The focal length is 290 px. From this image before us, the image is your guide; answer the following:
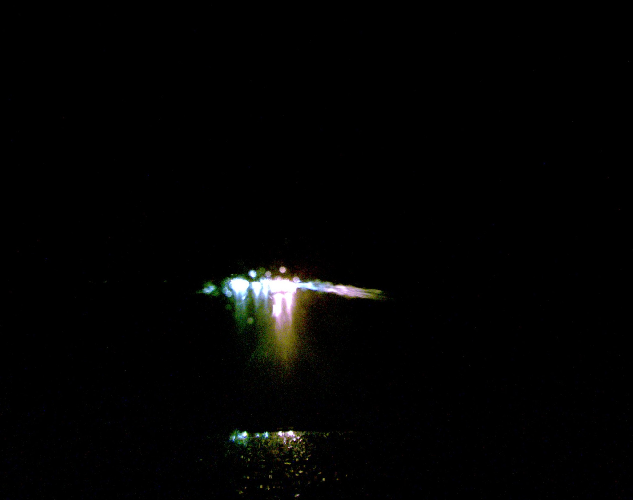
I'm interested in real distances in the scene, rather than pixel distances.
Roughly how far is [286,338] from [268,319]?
4.21 meters

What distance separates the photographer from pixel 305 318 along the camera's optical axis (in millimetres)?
12147

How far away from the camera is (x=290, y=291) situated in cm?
3375

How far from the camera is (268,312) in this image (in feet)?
48.7

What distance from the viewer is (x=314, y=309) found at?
15642mm

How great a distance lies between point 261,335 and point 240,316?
4.66m

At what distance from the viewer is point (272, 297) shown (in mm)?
26039

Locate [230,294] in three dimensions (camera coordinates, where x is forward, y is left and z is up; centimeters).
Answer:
(3328, 1007, -519)

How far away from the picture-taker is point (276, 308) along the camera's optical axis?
53.2 ft

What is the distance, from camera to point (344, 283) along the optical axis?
1581 inches

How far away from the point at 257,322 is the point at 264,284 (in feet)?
145

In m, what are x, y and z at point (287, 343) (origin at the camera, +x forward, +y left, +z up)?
(7.46, 0.75, -2.45)

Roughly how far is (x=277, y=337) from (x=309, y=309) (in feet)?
25.2

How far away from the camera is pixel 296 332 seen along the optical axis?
896cm

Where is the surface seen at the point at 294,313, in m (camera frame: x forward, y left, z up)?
(13.38, 1.01, -2.98)

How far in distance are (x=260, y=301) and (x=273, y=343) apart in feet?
49.0

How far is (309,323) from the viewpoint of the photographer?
35.0ft

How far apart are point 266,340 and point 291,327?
2155 millimetres
